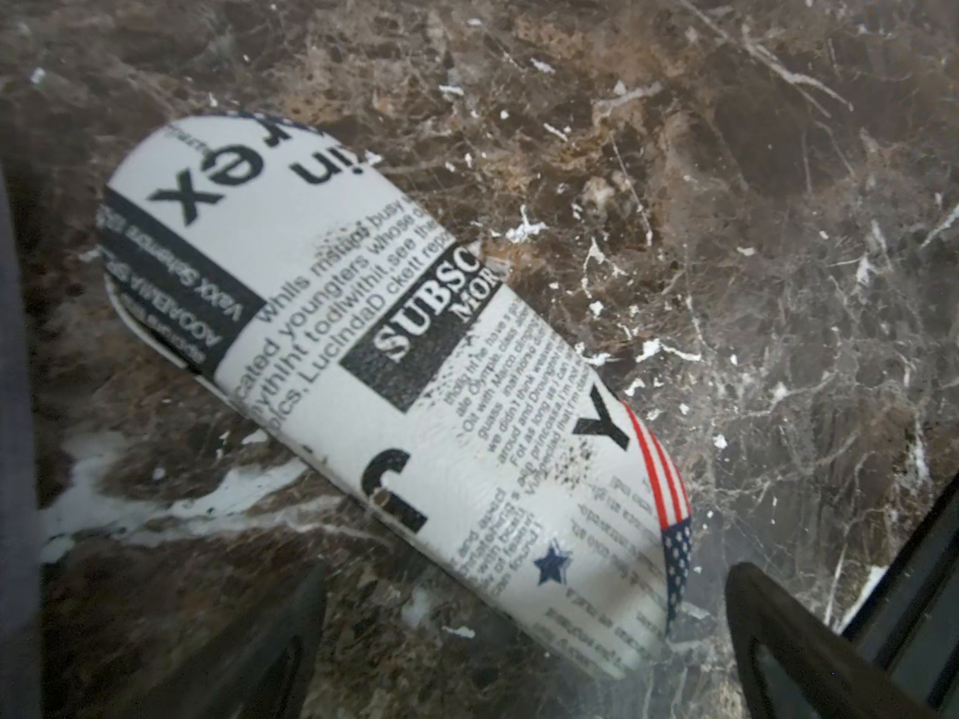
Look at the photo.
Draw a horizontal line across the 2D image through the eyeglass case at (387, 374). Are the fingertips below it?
Yes.
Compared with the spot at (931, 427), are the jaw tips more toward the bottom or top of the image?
The jaw tips are closer to the bottom edge than the spot at (931, 427).
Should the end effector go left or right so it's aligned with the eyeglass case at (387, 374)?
Easy: left.
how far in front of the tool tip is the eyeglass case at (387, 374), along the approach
Around 0.8 cm to go.
